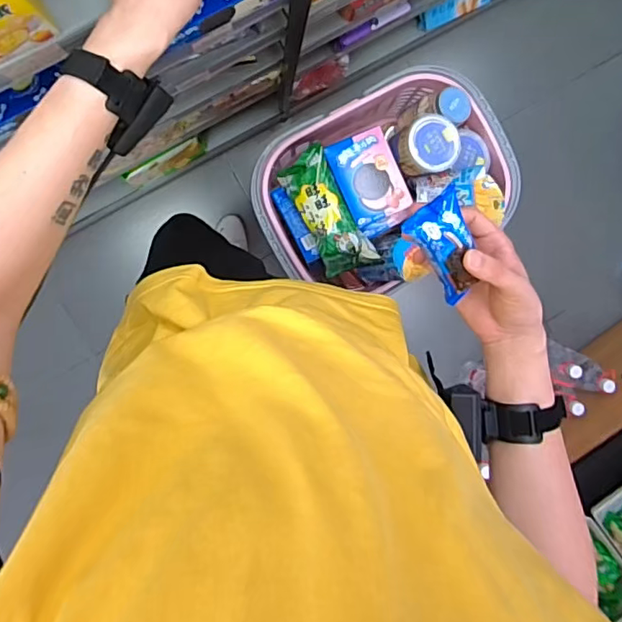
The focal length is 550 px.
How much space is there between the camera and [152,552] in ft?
0.925

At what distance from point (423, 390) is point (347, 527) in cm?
19.9

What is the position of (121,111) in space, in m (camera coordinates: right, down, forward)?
(-0.149, -0.158, 0.409)

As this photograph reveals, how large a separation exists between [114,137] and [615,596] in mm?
1416

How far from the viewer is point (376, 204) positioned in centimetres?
83.4

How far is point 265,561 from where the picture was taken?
277 mm

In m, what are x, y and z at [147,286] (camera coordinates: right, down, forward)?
(-0.164, -0.028, 0.554)

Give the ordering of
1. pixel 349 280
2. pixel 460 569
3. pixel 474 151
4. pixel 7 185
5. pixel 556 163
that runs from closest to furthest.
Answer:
1. pixel 460 569
2. pixel 7 185
3. pixel 474 151
4. pixel 349 280
5. pixel 556 163

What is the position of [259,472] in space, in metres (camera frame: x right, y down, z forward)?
(-0.029, 0.088, 0.329)

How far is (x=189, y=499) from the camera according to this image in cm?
31.3

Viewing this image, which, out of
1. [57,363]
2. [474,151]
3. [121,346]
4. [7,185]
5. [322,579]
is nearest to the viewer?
[322,579]

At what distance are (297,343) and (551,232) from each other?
1684 mm

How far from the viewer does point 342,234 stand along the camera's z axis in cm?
83.4

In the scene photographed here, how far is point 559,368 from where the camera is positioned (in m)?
1.487

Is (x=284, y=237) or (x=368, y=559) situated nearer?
(x=368, y=559)

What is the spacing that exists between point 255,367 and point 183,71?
0.523m

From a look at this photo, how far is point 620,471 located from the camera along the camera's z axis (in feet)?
4.636

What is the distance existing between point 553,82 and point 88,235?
5.065ft

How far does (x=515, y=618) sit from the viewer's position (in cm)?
29.6

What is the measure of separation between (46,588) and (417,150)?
2.312 ft

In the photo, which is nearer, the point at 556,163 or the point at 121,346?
the point at 121,346

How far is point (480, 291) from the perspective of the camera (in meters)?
0.540
